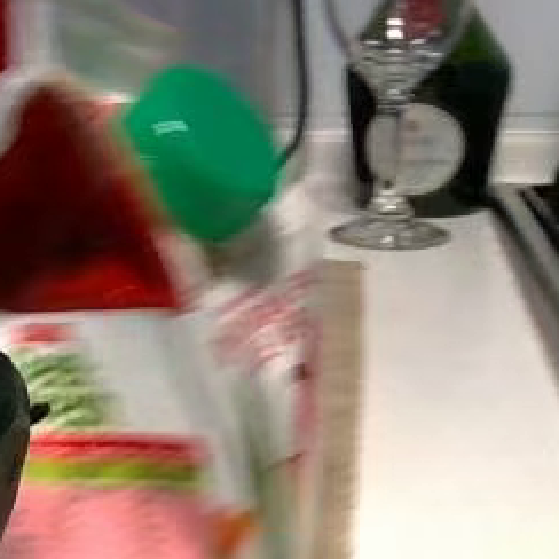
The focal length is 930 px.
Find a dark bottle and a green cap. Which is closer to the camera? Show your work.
Dark bottle: pixel (450, 120), depth ≈ 50.5 cm
Green cap: pixel (200, 138), depth ≈ 14.0 cm
Comparison: 14.0 < 50.5
Answer: green cap
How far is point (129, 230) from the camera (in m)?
0.134
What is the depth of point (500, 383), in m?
0.280
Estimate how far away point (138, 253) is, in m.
0.135
